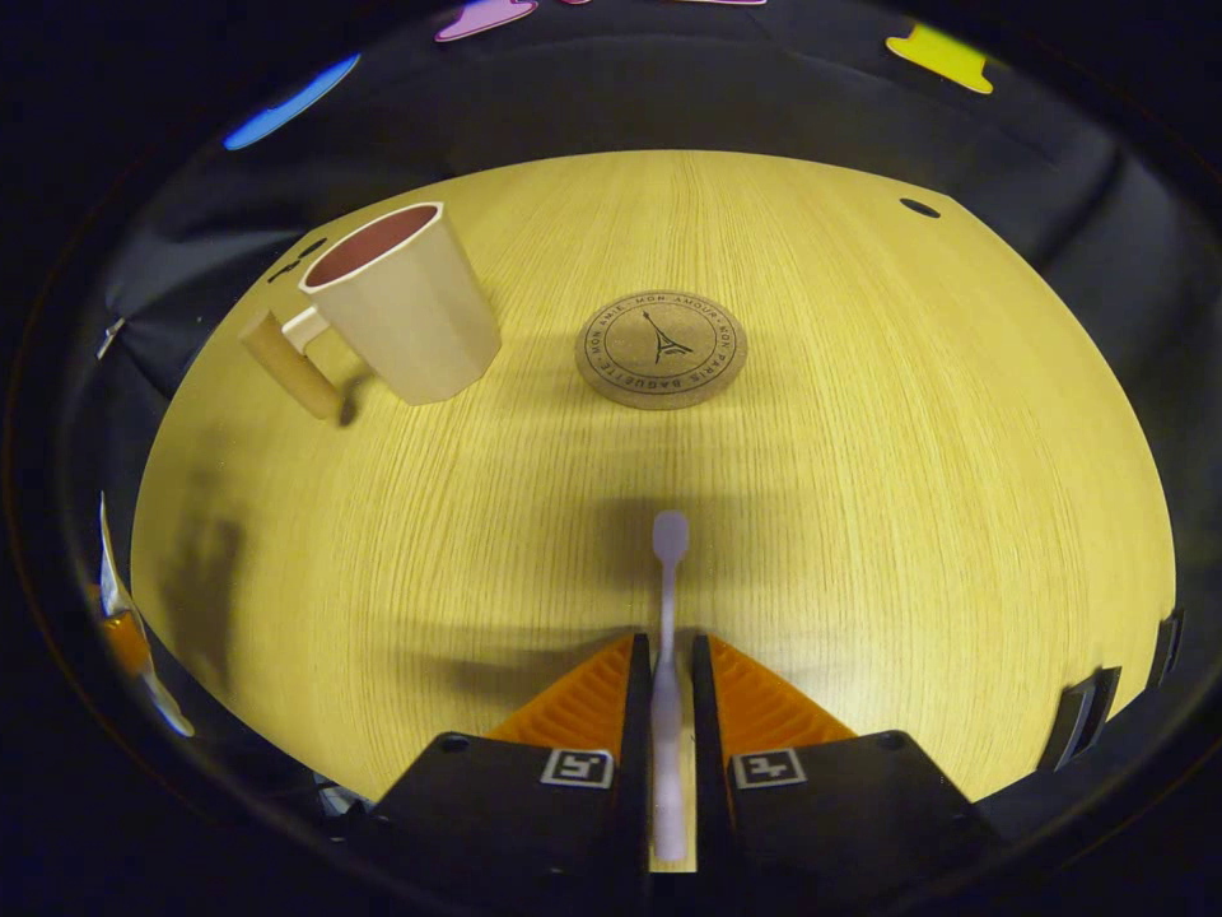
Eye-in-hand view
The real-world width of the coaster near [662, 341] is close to 9.6 cm.
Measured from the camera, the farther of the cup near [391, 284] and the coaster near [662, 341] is the coaster.
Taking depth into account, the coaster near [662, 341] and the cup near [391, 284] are 14.7 cm apart.
